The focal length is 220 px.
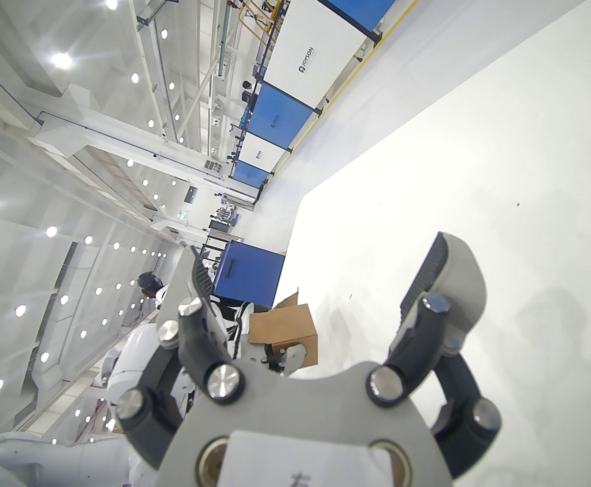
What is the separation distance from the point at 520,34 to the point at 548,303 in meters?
1.559

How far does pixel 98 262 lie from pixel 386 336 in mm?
6849

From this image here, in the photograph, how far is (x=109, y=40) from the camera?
9.921 feet

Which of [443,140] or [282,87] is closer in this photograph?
[443,140]

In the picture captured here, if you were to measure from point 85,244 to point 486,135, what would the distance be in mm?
6566

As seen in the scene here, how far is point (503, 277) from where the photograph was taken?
239 mm

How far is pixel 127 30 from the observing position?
3.224 m

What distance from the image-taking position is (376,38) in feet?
8.149

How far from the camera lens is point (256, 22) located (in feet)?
11.450

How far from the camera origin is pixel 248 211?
20.161 ft

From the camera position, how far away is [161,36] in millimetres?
3833

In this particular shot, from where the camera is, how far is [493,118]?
0.309m

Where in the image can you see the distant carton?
(287,329)

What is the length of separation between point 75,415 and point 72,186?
503.6cm

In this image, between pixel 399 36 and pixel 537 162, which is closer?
pixel 537 162

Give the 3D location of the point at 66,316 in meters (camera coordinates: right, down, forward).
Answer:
(-5.145, 1.805, 4.366)

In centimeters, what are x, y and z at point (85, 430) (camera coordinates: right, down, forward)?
(-487.4, 440.5, 427.4)

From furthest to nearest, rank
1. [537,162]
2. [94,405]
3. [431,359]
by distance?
1. [94,405]
2. [537,162]
3. [431,359]
